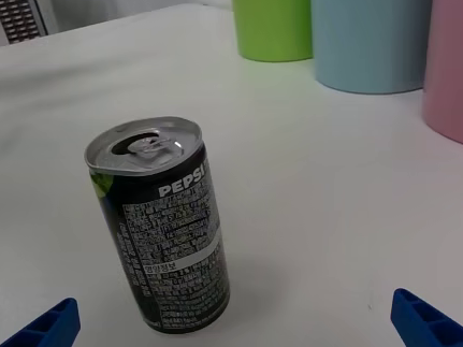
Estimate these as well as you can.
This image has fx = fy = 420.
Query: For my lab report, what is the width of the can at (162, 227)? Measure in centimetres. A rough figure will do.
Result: 5
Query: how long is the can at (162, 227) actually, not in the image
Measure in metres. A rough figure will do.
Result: 0.11
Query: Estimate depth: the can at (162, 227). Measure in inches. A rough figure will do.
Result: 7
